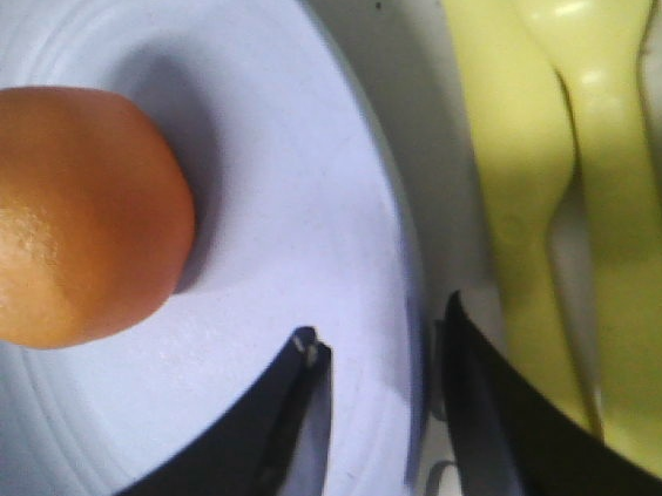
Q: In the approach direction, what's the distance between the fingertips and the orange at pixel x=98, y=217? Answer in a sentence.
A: For the fingertips to be even with the orange at pixel x=98, y=217, the arm must advance 28 millimetres.
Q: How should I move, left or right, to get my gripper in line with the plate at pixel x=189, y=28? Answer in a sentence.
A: To line up with the plate at pixel x=189, y=28, the gripper must shift left.
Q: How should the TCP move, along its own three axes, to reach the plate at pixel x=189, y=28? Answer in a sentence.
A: Using the gripper's own axes, the move from the fingertips to the plate at pixel x=189, y=28 is 56 millimetres left, 61 millimetres up and 76 millimetres forward.
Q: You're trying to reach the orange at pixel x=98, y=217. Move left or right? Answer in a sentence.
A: To reach the orange at pixel x=98, y=217, the hand has to go left.
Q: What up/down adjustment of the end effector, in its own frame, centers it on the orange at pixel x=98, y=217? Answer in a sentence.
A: The TCP, moving up or down in gripper coordinates to center on the orange at pixel x=98, y=217, needs to go 21 millimetres up.
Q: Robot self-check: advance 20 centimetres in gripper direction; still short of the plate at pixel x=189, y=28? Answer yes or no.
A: no
